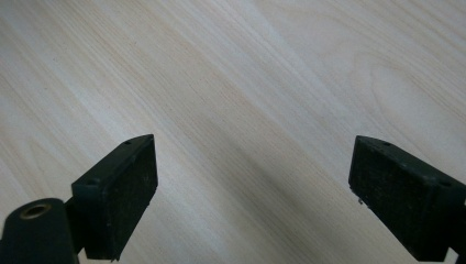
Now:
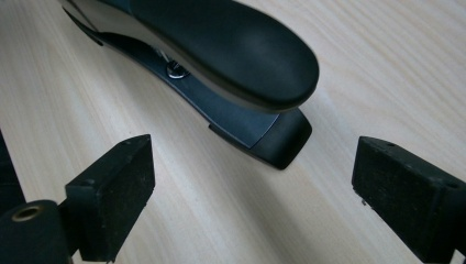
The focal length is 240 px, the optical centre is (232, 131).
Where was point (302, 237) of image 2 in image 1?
[249, 158]
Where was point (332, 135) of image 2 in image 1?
[265, 48]
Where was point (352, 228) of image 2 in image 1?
[297, 138]
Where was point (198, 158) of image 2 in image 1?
[127, 103]
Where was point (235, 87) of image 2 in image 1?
moved
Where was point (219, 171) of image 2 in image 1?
[151, 110]
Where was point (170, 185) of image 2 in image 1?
[103, 137]
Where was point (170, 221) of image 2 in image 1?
hidden
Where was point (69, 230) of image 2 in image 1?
on the gripper
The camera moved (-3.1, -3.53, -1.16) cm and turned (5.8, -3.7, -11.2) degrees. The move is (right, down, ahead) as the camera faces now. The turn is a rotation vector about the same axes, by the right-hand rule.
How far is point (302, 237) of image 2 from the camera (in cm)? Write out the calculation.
Match in image 1: (249, 158)
Lens distortion: small
Corrected for the turn = (249, 158) rotated by (-5.8, 3.7, 11.2) degrees = (257, 187)
Parallax in y = 187 - 237 = -50 px
Pixels from centre = 187 - 131 = 56 px
Depth = (focal length * move down - pixels from centre * move ahead) / parallax = (240 * (-3.53) - 56 * (-1.16)) / (-50) = (-847.2 - (-64.96)) / (-50) = -782.24 / (-50) = 15.6 cm
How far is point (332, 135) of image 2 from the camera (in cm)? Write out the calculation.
Match in image 1: (265, 48)
Lens distortion: small
Corrected for the turn = (265, 48) rotated by (-5.8, 3.7, 11.2) degrees = (293, 83)
Parallax in y = 83 - 135 = -52 px
Pixels from centre = 83 - 131 = -48 px
Depth = (focal length * move down - pixels from centre * move ahead) / parallax = (240 * (-3.53) - (-48) * (-1.16)) / (-52) = (-847.2 - 55.68) / (-52) = -902.88 / (-52) = 17.4 cm
